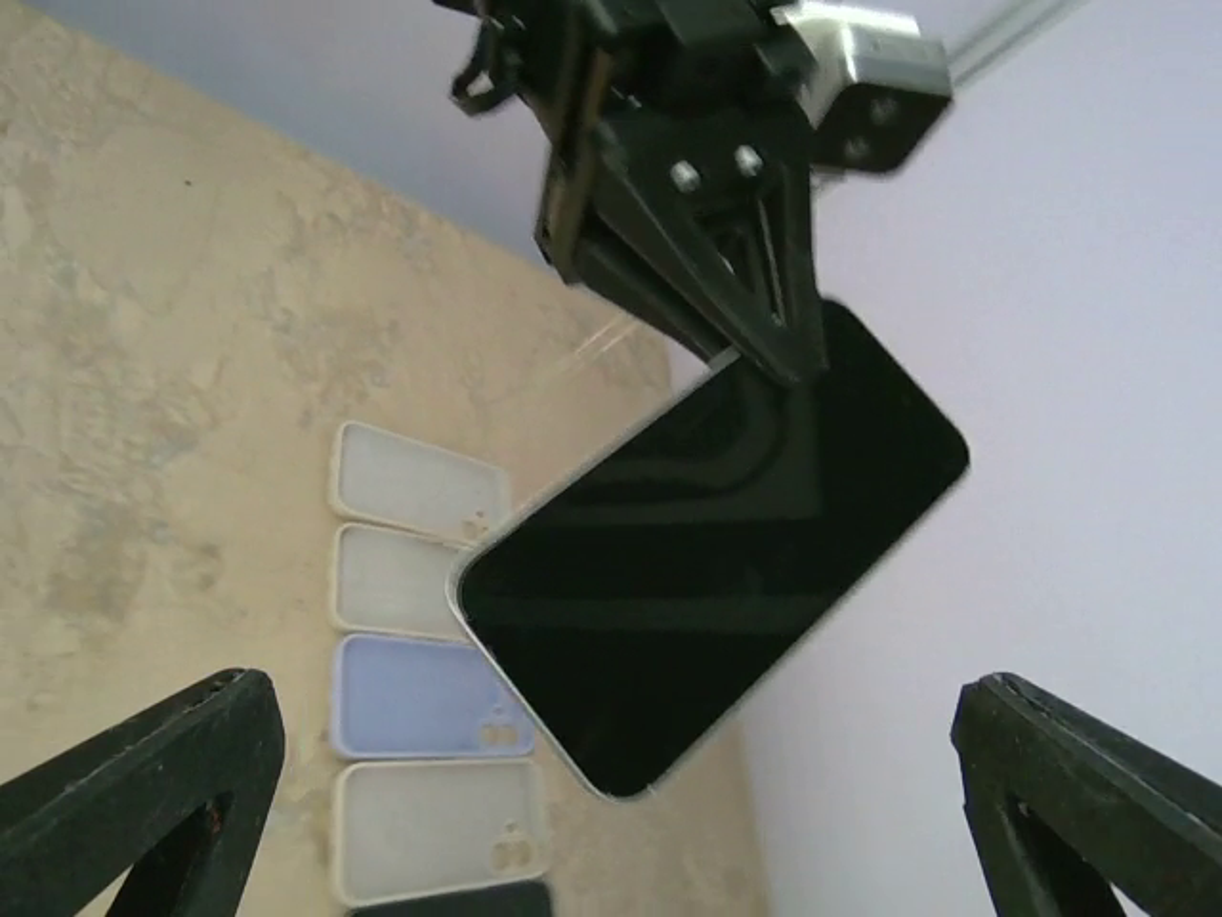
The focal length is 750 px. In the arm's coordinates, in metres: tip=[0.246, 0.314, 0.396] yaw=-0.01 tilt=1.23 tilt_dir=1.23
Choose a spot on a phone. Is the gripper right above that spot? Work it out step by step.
Phone: at (716, 575)
Where the gripper would land: (31, 915)
Gap right in the image ≈ 0.067 m
Gap up in the image ≈ 0.058 m
Image right, in the arm's axes = (cos(yaw), sin(yaw)) = (cos(-0.01), sin(-0.01)) = (1.000, -0.010)
Image up, in the arm's axes = (-sin(yaw), cos(yaw)) = (0.010, 1.000)
Move = gap right × image right + gap up × image up = 0.067 × (1.000, -0.010) + 0.058 × (0.010, 1.000) = (0.068, 0.057) m
Target = tip + move = (0.246, 0.314) + (0.068, 0.057) = (0.314, 0.371) m
Length of the move = √(0.068² + 0.057²) = 0.089 m
Lined up (within 0.02 m)? 0.089 ≥ 0.02, so no
